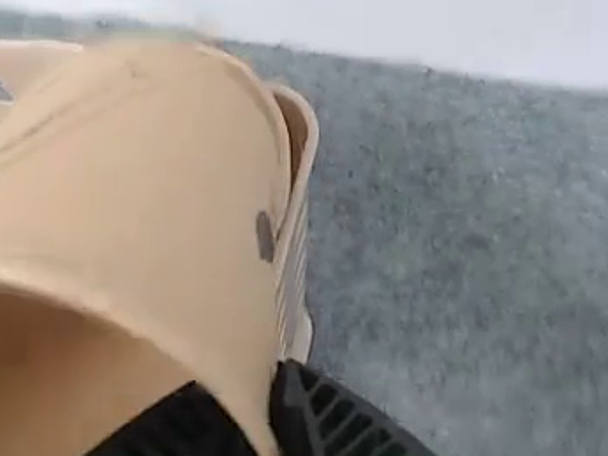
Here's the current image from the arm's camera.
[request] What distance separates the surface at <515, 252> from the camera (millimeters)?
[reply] I'd estimate 375 millimeters.
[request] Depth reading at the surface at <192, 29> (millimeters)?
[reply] Looks like 435 millimeters.
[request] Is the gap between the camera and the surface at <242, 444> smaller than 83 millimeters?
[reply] No.
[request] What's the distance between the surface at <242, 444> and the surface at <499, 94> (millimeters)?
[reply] Close to 330 millimeters.
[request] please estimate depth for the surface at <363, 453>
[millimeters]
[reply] About 109 millimeters.
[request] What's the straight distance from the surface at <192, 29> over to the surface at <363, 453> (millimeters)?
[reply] Just about 361 millimeters.
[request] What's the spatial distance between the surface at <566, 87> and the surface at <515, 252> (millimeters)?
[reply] Best guess: 98 millimeters.
